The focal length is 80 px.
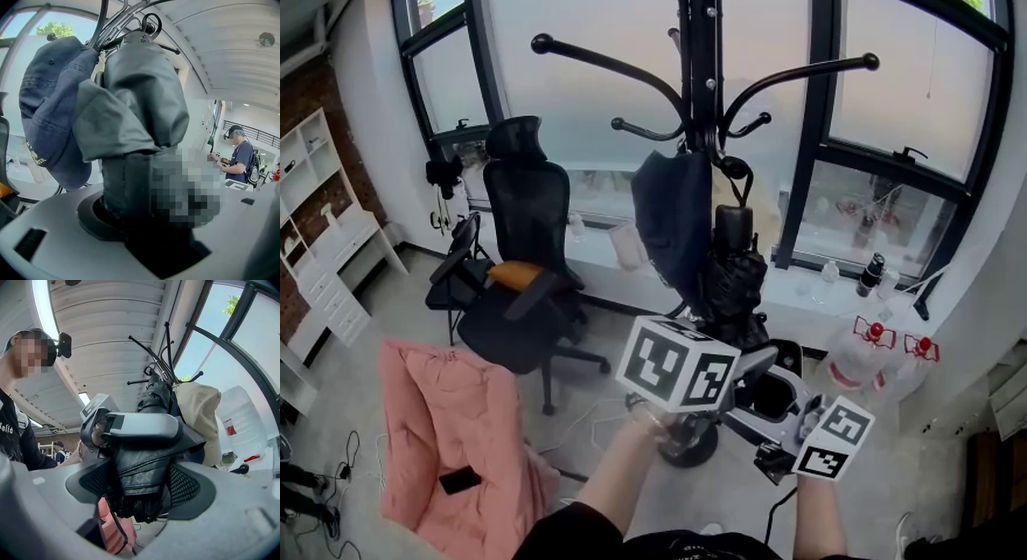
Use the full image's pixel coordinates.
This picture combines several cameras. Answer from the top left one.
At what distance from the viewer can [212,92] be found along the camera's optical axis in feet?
5.329

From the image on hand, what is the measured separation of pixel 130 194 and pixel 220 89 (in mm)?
2921

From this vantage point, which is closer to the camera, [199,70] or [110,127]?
[110,127]

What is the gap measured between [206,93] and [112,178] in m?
2.788

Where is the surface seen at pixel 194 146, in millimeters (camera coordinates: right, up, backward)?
(775, -92, -1027)

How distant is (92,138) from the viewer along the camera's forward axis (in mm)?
82

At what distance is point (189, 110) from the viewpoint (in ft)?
3.495

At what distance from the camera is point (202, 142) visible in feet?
3.910

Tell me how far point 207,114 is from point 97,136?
1.523m

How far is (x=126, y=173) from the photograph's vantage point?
7.6 cm

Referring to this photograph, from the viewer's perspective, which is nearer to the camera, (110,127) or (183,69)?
(110,127)

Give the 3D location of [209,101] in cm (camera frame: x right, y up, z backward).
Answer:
(215.2, 124.0, -193.4)

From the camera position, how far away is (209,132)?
4.345ft

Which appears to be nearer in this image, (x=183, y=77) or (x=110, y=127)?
(x=110, y=127)

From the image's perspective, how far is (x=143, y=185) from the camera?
7.1 centimetres

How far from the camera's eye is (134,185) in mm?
73

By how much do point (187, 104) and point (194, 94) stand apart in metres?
0.617
